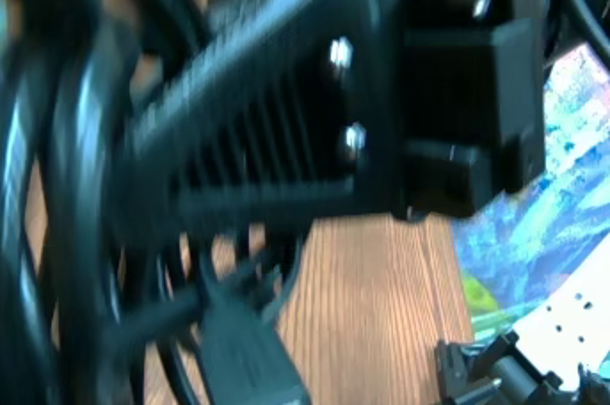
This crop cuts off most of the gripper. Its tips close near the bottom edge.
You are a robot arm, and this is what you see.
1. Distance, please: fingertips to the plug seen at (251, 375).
Around 1.0 cm to the plug seen at (251, 375).
